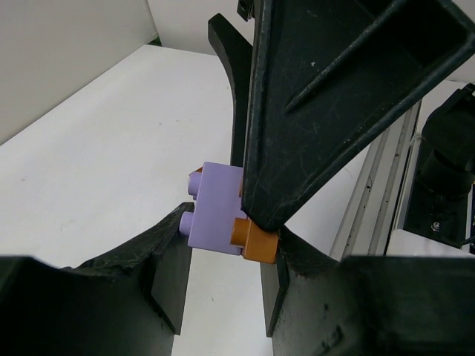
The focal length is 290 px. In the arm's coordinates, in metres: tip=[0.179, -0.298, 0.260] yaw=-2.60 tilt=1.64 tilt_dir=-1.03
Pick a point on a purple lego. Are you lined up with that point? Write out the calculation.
Purple lego: pixel (215, 188)
Going straight down, the gripper lands at: (253, 343)
Offset right in the image ≈ 0.002 m
Offset up in the image ≈ -0.021 m, after correcting for the viewing angle (in raw pixels, the point is above the landing spot)
Image right, in the arm's axes = (cos(yaw), sin(yaw)) = (cos(-2.60), sin(-2.60)) = (-0.857, -0.516)
Image up, in the arm's axes = (-sin(yaw), cos(yaw)) = (0.516, -0.857)
Move = offset right × image right + offset up × image up = 0.002 × (-0.857, -0.516) + (-0.021) × (0.516, -0.857) = (-0.013, 0.017) m
Target = tip + move = (0.179, -0.298) + (-0.013, 0.017) = (0.166, -0.281) m
Distance to move = √((-0.013)² + 0.017²) = 0.021 m
Lined up (within 0.02 m)? 0.021 ≥ 0.02, so no
